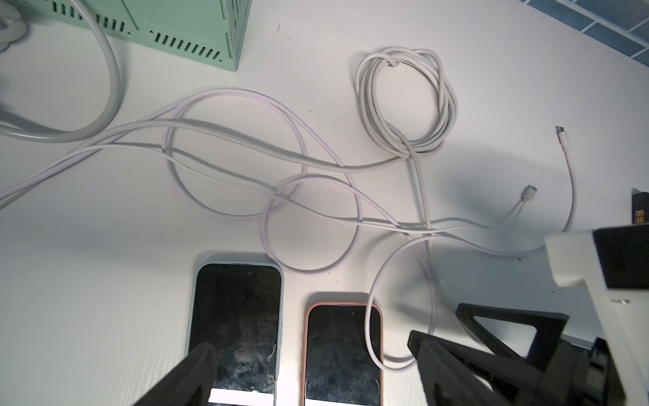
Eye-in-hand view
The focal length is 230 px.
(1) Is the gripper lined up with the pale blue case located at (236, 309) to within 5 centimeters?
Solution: No.
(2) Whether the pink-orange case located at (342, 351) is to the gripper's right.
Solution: Yes.
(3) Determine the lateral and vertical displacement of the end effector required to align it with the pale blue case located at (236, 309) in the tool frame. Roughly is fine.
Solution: Left: 7 centimeters and down: 6 centimeters.
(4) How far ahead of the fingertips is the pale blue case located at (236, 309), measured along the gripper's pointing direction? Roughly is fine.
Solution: ~7 centimeters.
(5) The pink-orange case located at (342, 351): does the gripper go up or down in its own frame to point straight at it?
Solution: Down.
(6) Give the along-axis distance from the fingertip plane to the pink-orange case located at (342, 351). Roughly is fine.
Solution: ~6 centimeters.
